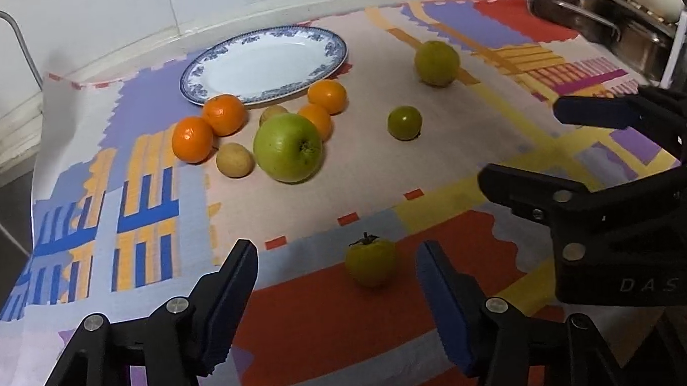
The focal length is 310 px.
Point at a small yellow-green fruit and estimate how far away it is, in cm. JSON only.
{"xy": [369, 260], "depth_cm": 15.6}
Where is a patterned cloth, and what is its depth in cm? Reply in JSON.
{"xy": [319, 327], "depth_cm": 15.2}
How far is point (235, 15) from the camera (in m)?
0.43
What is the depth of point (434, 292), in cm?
9.1
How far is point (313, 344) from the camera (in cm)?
14.4
